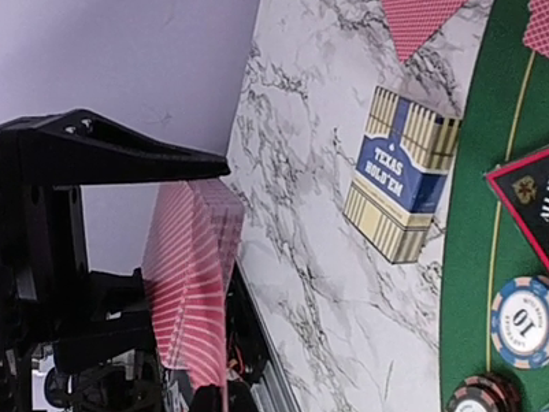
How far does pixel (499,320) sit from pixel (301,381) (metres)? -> About 0.244 m.
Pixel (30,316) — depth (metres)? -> About 0.181 m.
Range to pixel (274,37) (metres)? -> About 0.492 m.
